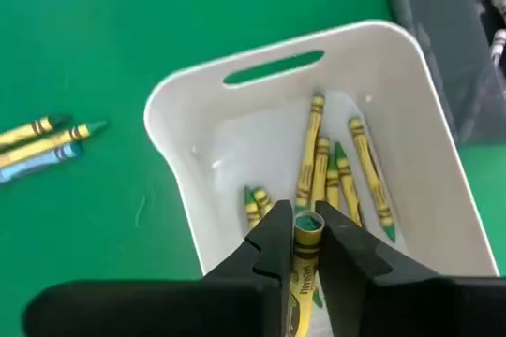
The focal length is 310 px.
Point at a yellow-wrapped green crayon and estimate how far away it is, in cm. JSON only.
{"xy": [357, 126], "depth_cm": 21.8}
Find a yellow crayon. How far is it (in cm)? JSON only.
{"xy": [80, 132], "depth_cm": 20.9}
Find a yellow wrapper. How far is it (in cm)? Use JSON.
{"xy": [38, 127], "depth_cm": 20.8}
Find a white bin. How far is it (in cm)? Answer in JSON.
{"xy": [226, 129], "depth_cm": 21.7}
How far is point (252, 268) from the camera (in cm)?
6.2
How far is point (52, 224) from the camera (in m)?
0.209
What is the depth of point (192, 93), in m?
0.156
